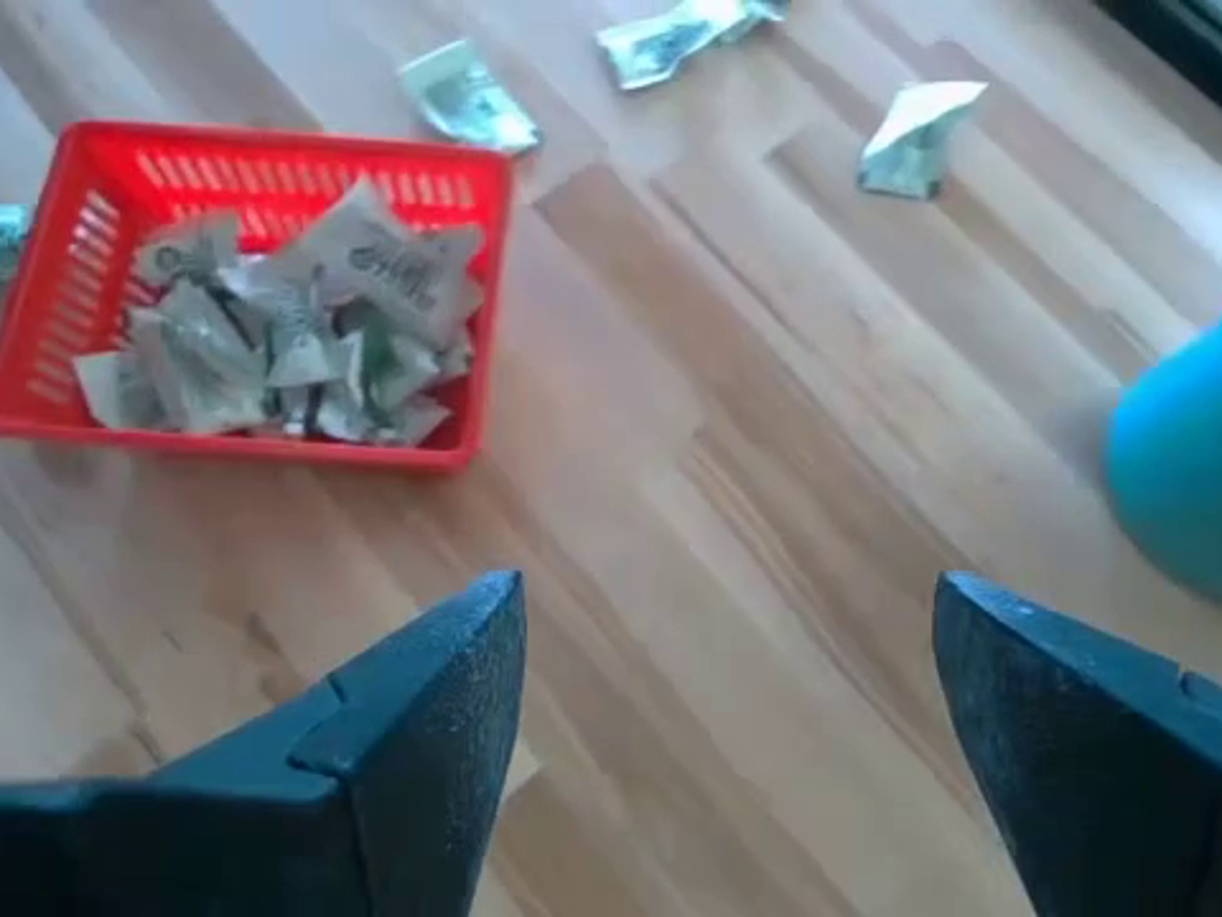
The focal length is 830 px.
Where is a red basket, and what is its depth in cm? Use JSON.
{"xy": [136, 174], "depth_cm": 29.5}
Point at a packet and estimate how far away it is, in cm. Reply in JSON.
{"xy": [464, 103], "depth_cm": 35.7}
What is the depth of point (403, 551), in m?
0.301
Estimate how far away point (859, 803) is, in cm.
28.4
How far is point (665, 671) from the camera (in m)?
0.294
